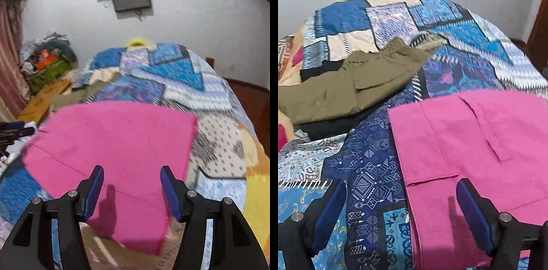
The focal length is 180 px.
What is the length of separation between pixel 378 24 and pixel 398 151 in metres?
0.57

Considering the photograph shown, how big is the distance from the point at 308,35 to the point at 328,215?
2.127ft

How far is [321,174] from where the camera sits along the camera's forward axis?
23.8 cm

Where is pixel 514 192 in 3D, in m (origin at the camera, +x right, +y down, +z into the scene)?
(0.096, 0.053, 0.141)

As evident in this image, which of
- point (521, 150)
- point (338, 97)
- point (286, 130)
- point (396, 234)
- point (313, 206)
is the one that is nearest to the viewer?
point (313, 206)

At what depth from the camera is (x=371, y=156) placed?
0.21 m

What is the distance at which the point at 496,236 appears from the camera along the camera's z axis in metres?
0.06

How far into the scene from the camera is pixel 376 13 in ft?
1.84

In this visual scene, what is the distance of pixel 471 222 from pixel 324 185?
215mm

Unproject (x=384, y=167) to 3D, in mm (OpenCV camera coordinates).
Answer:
(-33, 38, 199)

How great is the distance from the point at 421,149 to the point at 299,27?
5.110 ft

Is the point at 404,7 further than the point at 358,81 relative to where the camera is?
Yes

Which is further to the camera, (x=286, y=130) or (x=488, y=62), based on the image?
(x=488, y=62)

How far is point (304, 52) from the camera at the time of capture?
0.43 m

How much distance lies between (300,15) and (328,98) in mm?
1298

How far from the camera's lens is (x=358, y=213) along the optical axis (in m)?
0.17

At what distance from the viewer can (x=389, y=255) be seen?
127 mm

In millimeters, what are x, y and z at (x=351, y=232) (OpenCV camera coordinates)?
(-61, 99, 151)

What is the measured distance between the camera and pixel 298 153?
0.28 m

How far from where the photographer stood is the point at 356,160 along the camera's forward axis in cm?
23.1

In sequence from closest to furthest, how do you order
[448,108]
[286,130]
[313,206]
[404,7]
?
[313,206], [448,108], [286,130], [404,7]

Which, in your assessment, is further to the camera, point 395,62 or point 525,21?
point 525,21
